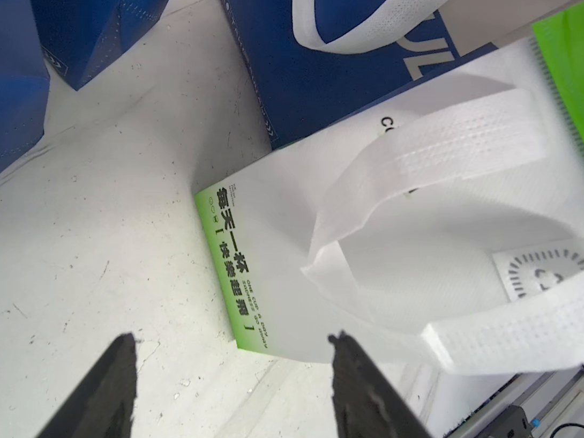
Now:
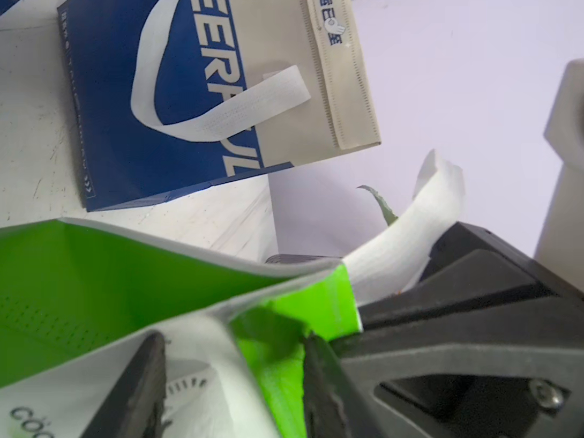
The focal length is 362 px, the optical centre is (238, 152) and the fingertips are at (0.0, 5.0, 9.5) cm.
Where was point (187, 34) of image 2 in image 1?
out of view
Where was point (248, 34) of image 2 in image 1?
out of view
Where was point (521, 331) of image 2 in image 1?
out of view
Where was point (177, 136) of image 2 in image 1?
[345, 51]
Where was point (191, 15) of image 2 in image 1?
out of view
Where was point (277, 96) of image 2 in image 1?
out of view
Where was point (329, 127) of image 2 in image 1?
out of view
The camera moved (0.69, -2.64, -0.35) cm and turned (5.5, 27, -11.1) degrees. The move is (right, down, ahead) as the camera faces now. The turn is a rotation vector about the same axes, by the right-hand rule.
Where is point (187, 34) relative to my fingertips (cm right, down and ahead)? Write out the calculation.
Same point in image 1: out of view, so can't triangulate
Depth: about 29.0 cm
Right of the camera: about -4.1 cm
Down from the camera: about -8.8 cm
From the fingertips = (right, down, depth) - fingertips = (-4.1, -8.8, 29.0) - (0.0, 5.0, 9.5) = (-4.1, -13.8, 19.5) cm
Would the fingertips close on that exact spot? no
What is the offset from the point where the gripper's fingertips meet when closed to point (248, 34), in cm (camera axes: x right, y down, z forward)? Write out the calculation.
Same point in image 1: out of view, so can't triangulate
Depth: about 28.3 cm
Right of the camera: about 0.8 cm
Down from the camera: about -8.6 cm
From the fingertips = (right, down, depth) - fingertips = (0.8, -8.6, 28.3) - (0.0, 5.0, 9.5) = (0.8, -13.6, 18.8) cm
Would the fingertips close on that exact spot? no
